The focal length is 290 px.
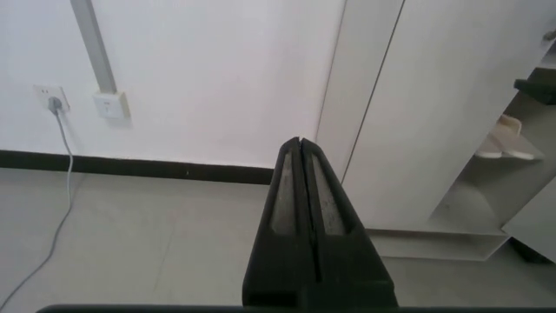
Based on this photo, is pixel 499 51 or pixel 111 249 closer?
pixel 499 51

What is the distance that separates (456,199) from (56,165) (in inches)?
48.55

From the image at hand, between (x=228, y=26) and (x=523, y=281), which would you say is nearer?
(x=228, y=26)

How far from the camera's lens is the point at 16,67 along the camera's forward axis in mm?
713

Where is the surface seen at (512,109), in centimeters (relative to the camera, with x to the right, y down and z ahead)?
(62.8, -13.2, 74.5)

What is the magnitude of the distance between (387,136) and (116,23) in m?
0.662

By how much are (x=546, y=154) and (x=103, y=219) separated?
1150mm

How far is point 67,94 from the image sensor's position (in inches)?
29.85

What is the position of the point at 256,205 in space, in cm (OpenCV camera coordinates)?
(-6.3, 14.6, 89.6)

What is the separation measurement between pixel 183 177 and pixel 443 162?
2.435ft

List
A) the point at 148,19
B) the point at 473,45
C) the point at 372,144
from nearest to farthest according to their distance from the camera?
the point at 473,45, the point at 372,144, the point at 148,19

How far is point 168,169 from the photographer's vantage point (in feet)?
2.985

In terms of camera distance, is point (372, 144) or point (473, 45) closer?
point (473, 45)

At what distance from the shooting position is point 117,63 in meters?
0.716

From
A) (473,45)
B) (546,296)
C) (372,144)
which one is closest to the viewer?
(473,45)

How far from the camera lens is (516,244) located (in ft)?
3.002

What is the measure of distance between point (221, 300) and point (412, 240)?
59.6cm

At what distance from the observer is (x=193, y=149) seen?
0.878 metres

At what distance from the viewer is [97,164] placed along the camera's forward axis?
0.889m

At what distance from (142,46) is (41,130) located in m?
0.427

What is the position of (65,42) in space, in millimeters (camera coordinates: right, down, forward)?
(-513, -285, 681)

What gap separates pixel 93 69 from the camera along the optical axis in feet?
2.316

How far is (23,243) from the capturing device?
736 millimetres
